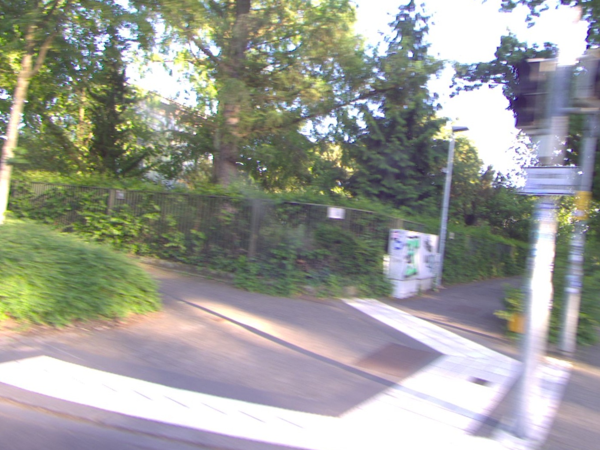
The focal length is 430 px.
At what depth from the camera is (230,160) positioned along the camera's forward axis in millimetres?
12299

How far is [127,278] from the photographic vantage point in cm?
625

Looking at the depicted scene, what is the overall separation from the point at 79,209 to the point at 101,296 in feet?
26.2

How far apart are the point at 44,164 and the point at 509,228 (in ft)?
120

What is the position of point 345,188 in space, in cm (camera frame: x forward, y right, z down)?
(1746, 186, -140)

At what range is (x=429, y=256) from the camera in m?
10.7

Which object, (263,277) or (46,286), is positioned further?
(263,277)

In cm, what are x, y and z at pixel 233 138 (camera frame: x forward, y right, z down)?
(1174, -169, -215)

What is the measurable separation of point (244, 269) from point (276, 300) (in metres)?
1.12

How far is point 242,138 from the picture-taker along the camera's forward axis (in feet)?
40.7

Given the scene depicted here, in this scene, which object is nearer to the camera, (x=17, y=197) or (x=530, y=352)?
(x=530, y=352)

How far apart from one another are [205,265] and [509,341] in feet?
21.3

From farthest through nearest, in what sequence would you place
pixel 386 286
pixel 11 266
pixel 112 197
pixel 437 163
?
pixel 437 163, pixel 112 197, pixel 386 286, pixel 11 266

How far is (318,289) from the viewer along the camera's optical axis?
8716 mm

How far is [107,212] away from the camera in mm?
12372

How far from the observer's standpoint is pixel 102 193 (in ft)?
40.8

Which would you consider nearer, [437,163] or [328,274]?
[328,274]

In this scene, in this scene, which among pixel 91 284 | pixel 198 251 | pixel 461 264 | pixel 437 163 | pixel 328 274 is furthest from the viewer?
pixel 437 163

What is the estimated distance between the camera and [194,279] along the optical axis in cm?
973

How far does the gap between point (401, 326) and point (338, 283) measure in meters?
2.09

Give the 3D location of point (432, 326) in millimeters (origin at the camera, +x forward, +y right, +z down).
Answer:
(7112, 2257, 1653)

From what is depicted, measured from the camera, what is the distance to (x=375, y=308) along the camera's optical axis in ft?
26.7

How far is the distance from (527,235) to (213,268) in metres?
42.3
